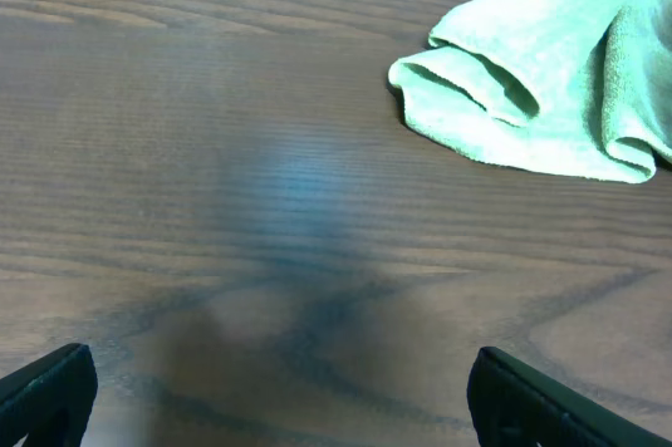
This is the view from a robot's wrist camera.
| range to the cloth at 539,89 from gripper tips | 10.0 inches |
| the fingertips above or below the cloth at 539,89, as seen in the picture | below |
